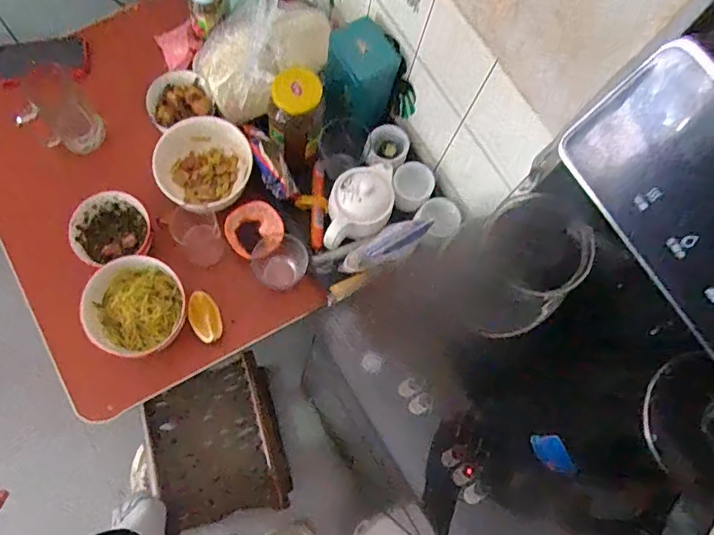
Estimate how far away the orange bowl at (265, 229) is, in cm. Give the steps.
Opposite edges: (226, 240), (281, 217)
Actual span: about 9.6 cm
Span in pixels = sqrt((281 - 226)^2 + (240 - 217)^2) = 60 px
Focal length: about 500 px
Depth = focal length * actual span / span in pixels = 500 * 9.6 / 60 = 80.0 cm
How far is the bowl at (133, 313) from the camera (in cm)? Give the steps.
Opposite edges: (79, 305), (186, 305)
Actual span: about 16.0 cm
Span in pixels = 186 - 79 = 107 px
Depth = focal length * actual span / span in pixels = 500 * 16.0 / 107 = 74.8 cm
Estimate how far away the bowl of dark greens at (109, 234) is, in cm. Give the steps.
Opposite edges: (68, 229), (151, 229)
Actual span: about 13.5 cm
Span in pixels = 151 - 68 = 83 px
Depth = focal length * actual span / span in pixels = 500 * 13.5 / 83 = 81.3 cm
